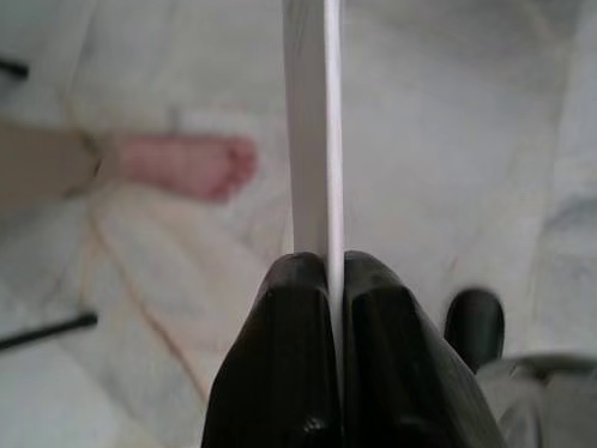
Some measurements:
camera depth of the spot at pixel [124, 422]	76 centimeters.
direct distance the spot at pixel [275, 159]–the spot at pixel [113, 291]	33 centimeters.
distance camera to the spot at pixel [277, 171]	70 centimeters.
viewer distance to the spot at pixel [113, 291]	76 centimeters.
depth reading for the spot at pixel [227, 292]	72 centimeters.
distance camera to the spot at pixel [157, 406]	74 centimeters.
